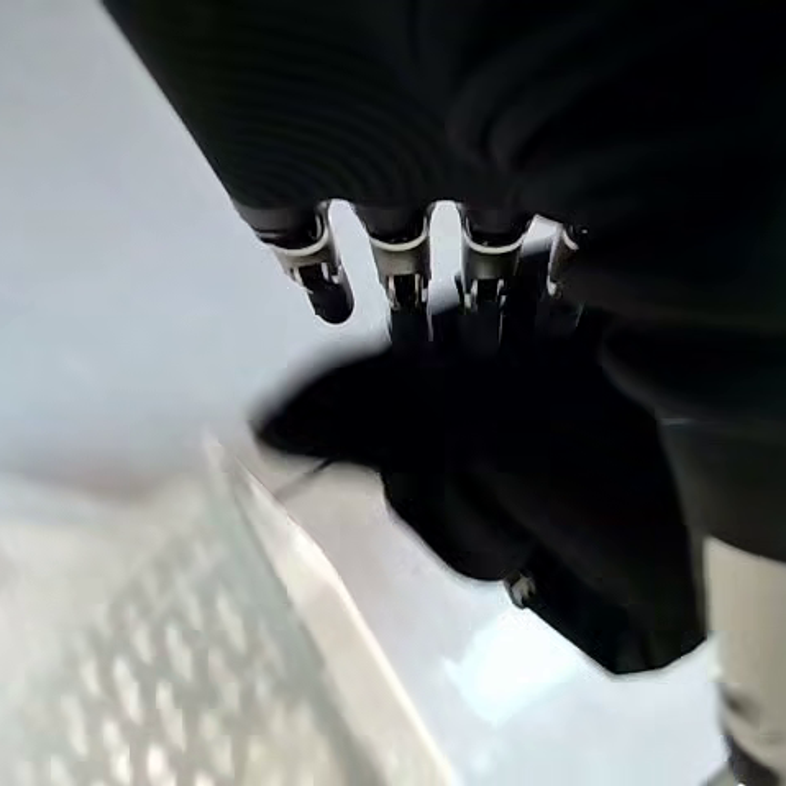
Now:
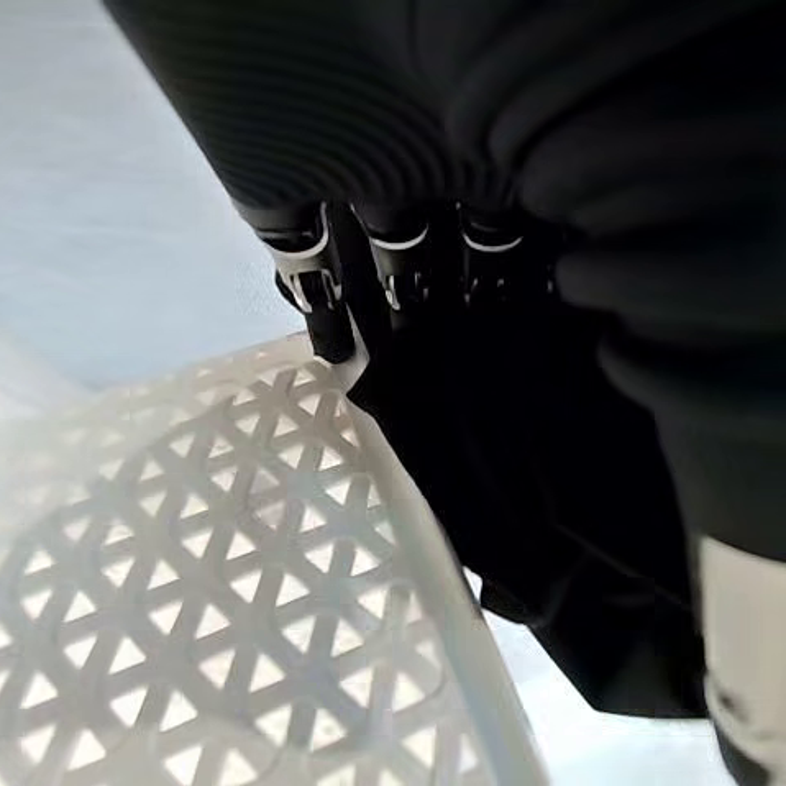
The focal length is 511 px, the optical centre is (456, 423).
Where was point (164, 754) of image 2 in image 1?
out of view
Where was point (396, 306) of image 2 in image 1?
on the gripper
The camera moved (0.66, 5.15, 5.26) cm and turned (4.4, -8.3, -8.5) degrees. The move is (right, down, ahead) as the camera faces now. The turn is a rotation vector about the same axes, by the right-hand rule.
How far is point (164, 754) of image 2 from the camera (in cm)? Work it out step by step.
In image 1: out of view, so can't triangulate
Depth ≈ 12.3 cm
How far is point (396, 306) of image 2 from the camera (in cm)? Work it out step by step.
In image 1: it moves with the camera, so can't triangulate
Depth ≈ 14.0 cm
